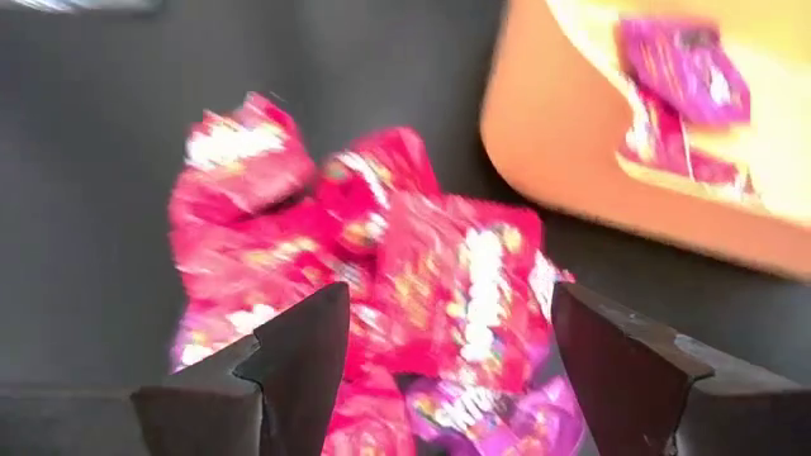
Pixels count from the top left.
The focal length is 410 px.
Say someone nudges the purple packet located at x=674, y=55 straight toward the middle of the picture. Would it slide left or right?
Left

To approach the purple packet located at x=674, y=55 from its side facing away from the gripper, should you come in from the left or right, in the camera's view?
Right

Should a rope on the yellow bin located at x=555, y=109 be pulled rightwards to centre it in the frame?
No

